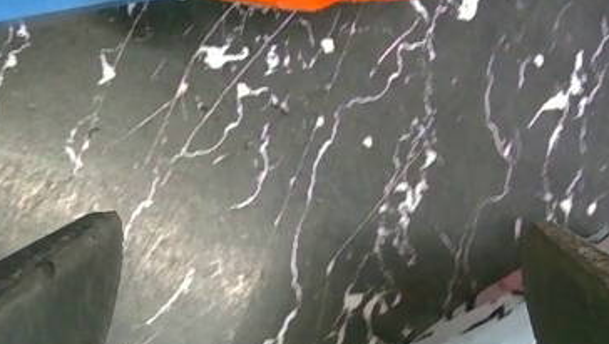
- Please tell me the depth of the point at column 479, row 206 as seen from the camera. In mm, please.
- Around 370 millimetres.
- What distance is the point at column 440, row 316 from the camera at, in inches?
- About 13.9 inches from the camera.
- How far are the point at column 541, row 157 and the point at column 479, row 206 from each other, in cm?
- Best guess: 5.3 centimetres.
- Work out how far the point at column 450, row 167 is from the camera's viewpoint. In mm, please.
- Roughly 363 millimetres.
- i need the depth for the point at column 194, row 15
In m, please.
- Somewhere near 0.305 metres.
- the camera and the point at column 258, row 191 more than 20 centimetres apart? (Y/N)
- Y.
